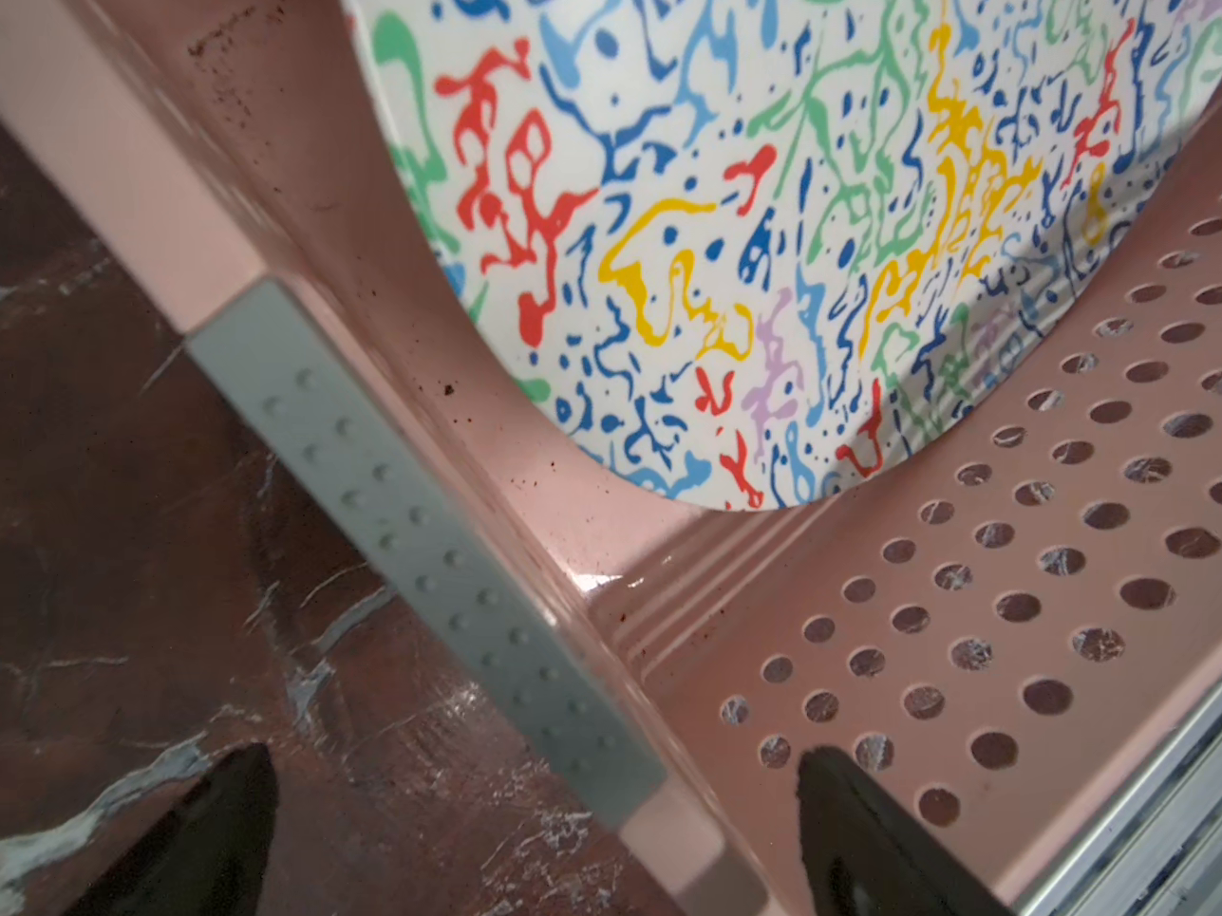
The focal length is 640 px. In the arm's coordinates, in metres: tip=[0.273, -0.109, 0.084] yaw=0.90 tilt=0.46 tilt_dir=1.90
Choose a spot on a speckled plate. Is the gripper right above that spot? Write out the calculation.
Speckled plate: at (790, 109)
Going straight down, the gripper lands at: (460, 601)
Gap right in the image: about 0.060 m
Gap up in the image: about 0.103 m
Image right, in the arm's axes = (cos(yaw), sin(yaw)) = (cos(0.90), sin(0.90)) = (0.622, 0.783)
Image up, in the arm's axes = (-sin(yaw), cos(yaw)) = (-0.783, 0.622)
Move = gap right * image right + gap up * image up = 0.060 * (0.622, 0.783) + 0.103 * (-0.783, 0.622) = (-0.043, 0.111) m
New position = tip + move = (0.273, -0.109) + (-0.043, 0.111) = (0.230, 0.002) m
Length of the move = sqrt((-0.043)^2 + 0.111^2) = 0.119 m
Lined up (within 0.02 m)? 0.119 >= 0.02, so no
